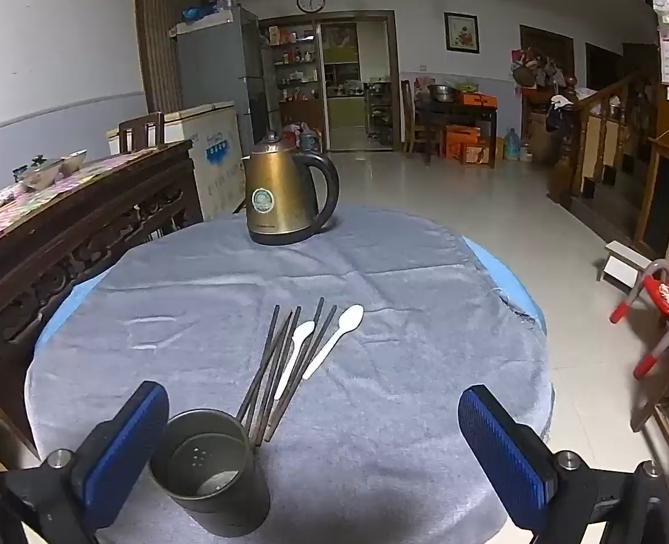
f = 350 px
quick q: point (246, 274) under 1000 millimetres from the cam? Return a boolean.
true
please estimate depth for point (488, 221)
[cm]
233 centimetres.
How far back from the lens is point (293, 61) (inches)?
The depth is 165 inches.
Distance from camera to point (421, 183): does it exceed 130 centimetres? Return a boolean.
true
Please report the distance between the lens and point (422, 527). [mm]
That's 235 millimetres.
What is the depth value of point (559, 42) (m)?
3.49 metres, roughly.
